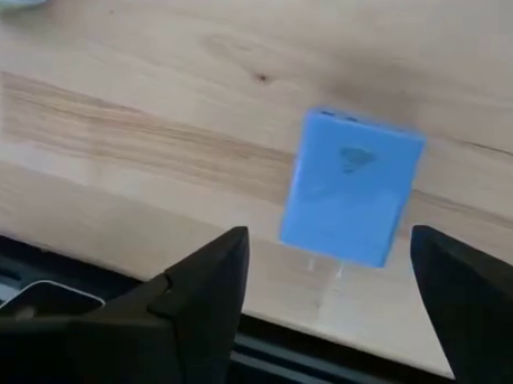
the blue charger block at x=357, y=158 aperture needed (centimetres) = 4
